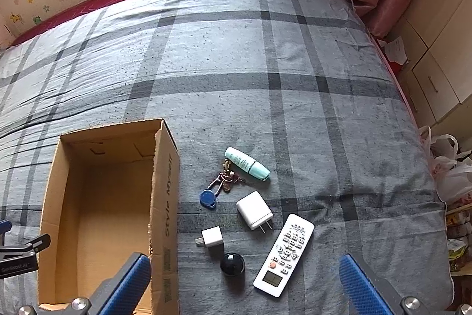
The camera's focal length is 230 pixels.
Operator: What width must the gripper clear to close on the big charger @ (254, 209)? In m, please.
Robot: 0.045 m
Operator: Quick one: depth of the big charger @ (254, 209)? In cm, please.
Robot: 36.9 cm
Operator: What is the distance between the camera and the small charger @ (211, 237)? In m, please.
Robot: 0.350 m
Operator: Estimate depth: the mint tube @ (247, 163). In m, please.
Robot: 0.396 m
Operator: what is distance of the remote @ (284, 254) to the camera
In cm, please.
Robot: 35.2 cm
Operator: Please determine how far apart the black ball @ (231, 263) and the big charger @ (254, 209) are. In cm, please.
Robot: 9.5 cm
